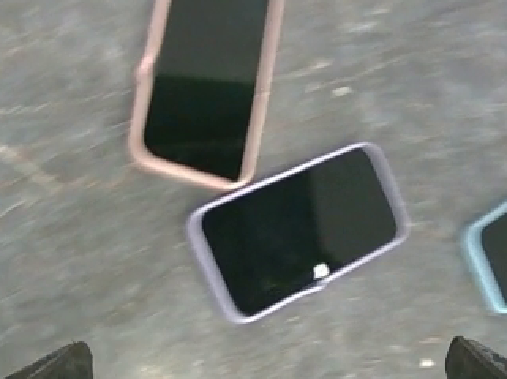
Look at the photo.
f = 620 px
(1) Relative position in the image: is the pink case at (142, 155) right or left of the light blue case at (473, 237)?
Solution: left
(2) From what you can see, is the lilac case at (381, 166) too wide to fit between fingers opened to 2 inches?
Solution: Yes.
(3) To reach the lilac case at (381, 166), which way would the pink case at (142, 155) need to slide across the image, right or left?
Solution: right
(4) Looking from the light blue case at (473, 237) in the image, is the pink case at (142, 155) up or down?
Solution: up
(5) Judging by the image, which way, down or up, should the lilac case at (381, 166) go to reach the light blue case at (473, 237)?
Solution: down
